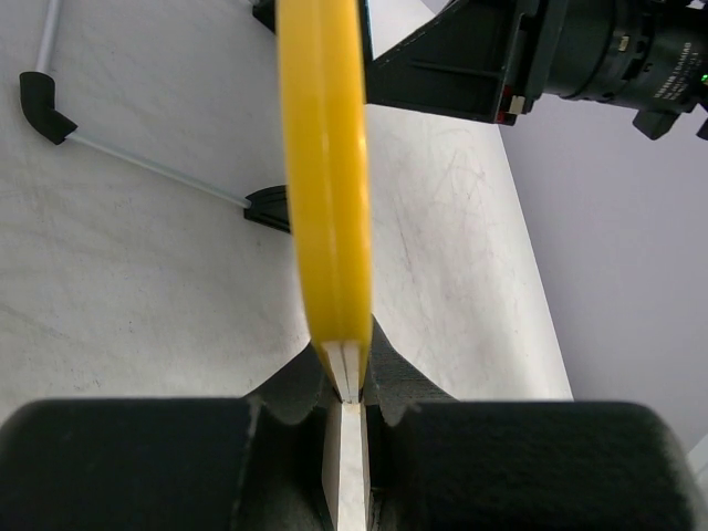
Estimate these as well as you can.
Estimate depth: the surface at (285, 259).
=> about 10.1 inches
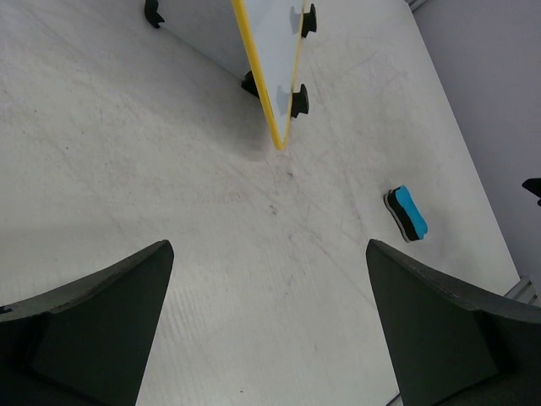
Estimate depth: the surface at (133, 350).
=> about 4.3 inches
